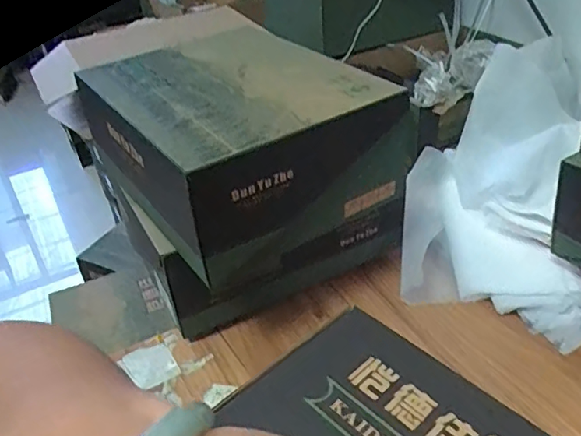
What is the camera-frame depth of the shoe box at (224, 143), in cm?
65.2
